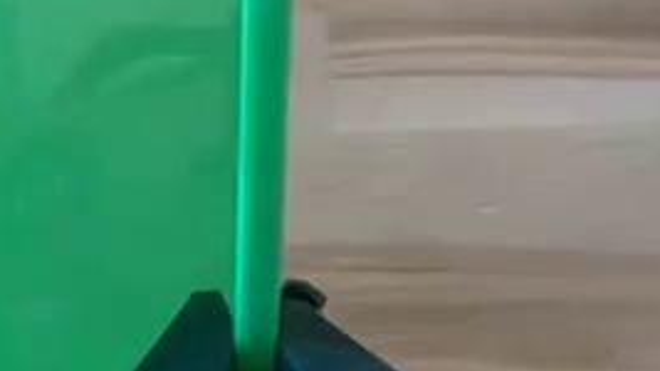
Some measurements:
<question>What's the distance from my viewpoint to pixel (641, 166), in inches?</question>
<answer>9.9 in</answer>
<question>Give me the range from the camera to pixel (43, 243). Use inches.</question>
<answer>7.5 in</answer>
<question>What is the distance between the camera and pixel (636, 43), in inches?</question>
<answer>9.9 in</answer>
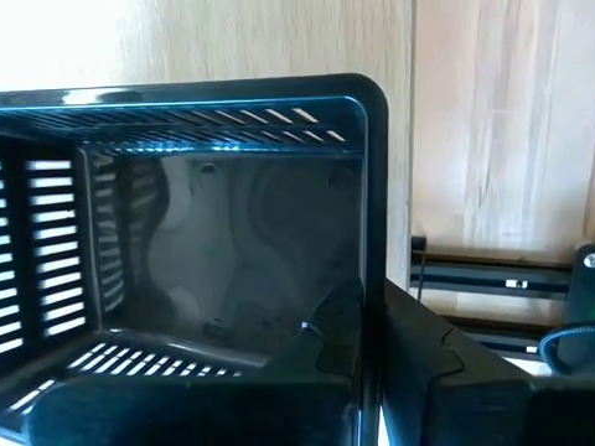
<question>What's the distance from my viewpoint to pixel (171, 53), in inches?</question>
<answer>12.4 in</answer>
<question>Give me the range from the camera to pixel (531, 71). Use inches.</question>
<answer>9.2 in</answer>
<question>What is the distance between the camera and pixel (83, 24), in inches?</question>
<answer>13.1 in</answer>
